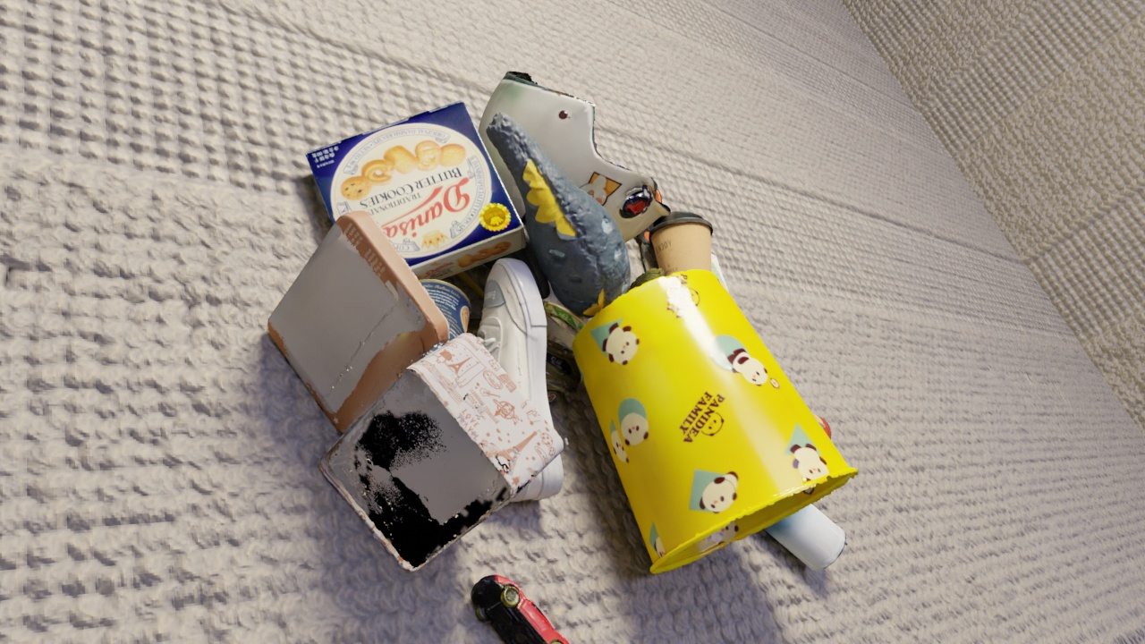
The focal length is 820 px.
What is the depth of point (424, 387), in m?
0.641
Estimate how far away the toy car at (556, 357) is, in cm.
89.9
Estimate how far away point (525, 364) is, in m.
0.762
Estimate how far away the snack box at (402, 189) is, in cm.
86.8
